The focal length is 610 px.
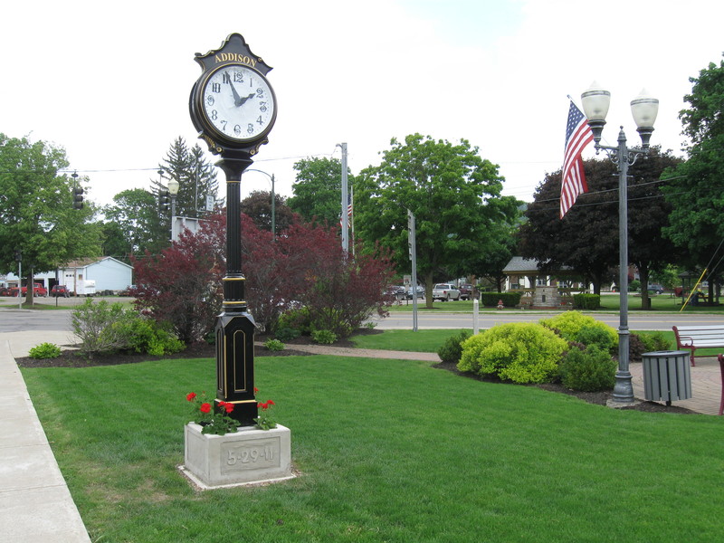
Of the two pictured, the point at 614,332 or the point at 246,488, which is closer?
the point at 246,488

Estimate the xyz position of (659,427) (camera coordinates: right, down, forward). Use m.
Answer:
(3.56, 1.87, 7.35)

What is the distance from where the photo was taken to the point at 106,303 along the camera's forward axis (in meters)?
13.9

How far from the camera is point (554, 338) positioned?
11.5m

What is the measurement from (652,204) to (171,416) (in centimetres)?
3792

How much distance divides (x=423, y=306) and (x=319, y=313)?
28.6 metres

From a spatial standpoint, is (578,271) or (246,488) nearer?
(246,488)

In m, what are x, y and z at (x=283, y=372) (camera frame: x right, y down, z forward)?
(-1.50, 1.93, 11.76)

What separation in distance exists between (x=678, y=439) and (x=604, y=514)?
2.85 meters

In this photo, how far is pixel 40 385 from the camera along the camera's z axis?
10.3m

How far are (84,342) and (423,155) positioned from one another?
30453 millimetres

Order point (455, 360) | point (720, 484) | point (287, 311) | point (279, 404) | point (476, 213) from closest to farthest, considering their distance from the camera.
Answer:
1. point (720, 484)
2. point (279, 404)
3. point (455, 360)
4. point (287, 311)
5. point (476, 213)

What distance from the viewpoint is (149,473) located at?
5562 millimetres

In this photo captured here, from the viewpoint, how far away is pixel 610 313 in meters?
32.3

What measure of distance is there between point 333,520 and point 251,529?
0.58 meters

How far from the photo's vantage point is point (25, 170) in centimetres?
4519

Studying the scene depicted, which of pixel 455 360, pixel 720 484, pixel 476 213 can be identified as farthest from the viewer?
pixel 476 213

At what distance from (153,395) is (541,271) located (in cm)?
4153

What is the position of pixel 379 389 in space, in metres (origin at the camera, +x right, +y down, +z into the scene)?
(0.29, 1.91, 9.93)

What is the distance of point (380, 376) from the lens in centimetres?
1135

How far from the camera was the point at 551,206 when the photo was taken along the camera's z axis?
1719 inches

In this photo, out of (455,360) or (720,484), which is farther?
(455,360)

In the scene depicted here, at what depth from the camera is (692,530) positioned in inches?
164
